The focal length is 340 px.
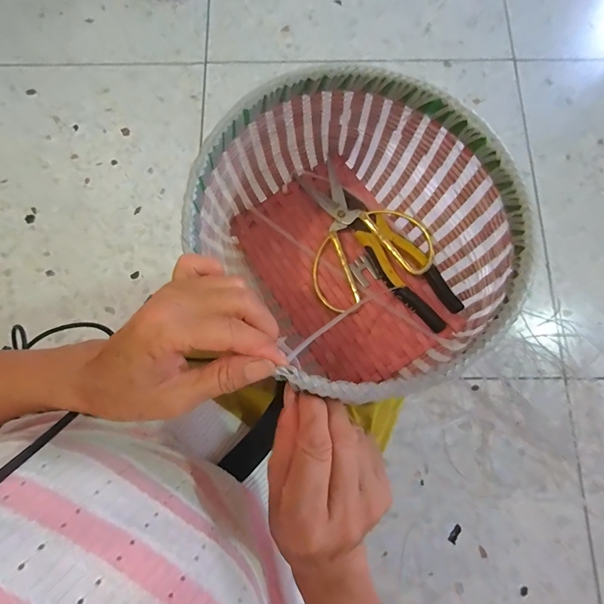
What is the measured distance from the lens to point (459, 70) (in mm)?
988

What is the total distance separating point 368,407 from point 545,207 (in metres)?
0.855

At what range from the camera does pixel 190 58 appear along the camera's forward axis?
1006 mm

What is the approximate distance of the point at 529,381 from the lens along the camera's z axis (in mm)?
798

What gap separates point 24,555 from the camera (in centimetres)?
16.1

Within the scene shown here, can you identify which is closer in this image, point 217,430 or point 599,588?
point 217,430

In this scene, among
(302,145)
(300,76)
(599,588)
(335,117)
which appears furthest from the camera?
(599,588)

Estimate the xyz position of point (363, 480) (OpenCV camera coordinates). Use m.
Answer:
(0.037, 0.106, 0.205)

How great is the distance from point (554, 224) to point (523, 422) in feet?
1.681

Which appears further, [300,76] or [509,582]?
[509,582]

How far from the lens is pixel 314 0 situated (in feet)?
3.424

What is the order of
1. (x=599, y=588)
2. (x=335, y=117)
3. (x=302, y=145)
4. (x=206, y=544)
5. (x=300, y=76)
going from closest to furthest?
(x=206, y=544)
(x=300, y=76)
(x=335, y=117)
(x=302, y=145)
(x=599, y=588)

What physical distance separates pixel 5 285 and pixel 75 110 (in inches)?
20.20

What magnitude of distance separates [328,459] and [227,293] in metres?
0.114

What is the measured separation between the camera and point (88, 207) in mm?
905

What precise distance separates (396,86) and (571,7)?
1.261 m

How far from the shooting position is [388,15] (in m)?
1.021

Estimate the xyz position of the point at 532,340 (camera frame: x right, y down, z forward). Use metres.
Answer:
(0.548, 0.091, 0.819)

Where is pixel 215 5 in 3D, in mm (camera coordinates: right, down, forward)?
(-253, -867, 1010)

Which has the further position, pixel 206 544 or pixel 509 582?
pixel 509 582

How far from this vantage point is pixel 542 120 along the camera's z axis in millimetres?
931

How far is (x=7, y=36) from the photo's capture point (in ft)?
3.334

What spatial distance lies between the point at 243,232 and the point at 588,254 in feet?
2.985
